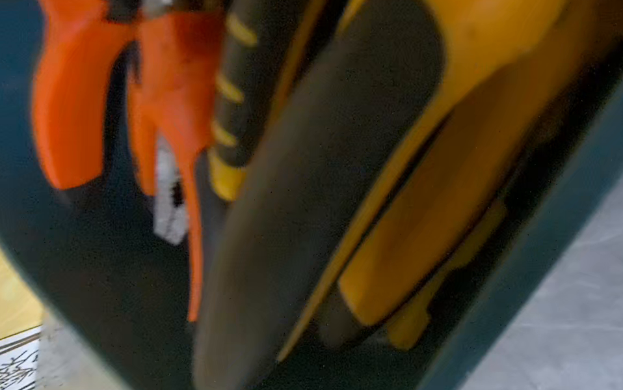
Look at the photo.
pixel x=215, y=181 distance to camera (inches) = 3.9
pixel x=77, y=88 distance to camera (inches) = 5.2
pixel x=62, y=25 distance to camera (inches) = 4.7
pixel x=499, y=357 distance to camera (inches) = 5.1
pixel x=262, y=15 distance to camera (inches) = 3.1
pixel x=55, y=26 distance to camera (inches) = 4.8
